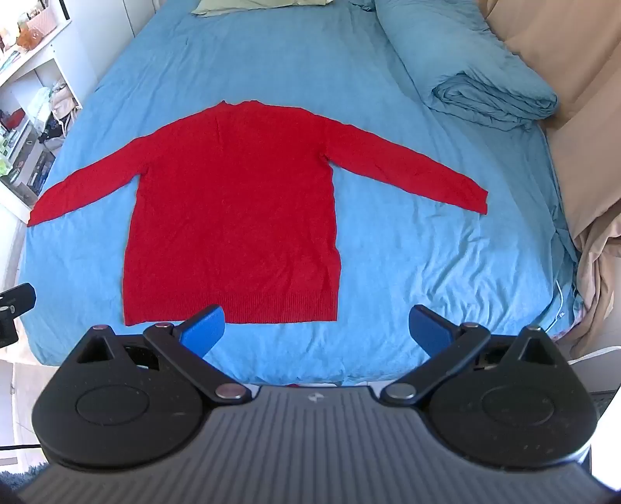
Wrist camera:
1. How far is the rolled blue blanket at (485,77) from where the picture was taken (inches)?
Around 25.1 in.
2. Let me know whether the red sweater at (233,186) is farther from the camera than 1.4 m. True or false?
false
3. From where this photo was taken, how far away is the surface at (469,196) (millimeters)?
About 652 mm.
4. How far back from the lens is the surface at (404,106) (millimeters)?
The depth is 769 mm.
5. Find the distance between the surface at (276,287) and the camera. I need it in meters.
Depth: 0.518 m.
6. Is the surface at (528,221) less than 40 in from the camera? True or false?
true
